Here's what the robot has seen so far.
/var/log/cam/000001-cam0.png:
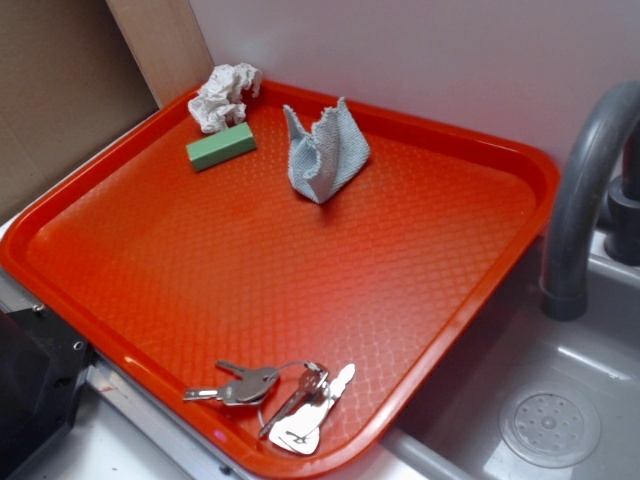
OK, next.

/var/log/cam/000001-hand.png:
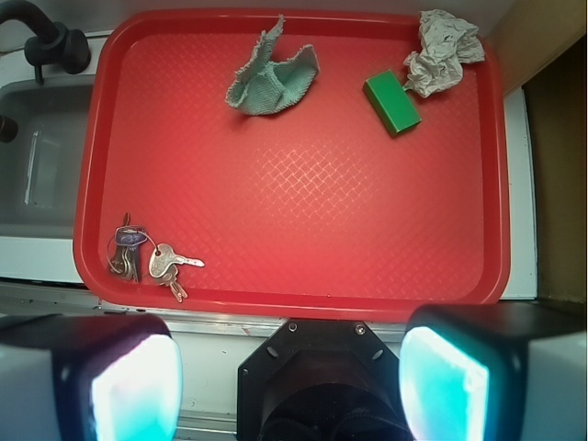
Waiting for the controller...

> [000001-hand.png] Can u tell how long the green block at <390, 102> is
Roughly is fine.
6 cm
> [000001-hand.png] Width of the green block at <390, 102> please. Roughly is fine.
4 cm
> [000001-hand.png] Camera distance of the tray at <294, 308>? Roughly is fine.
28 cm
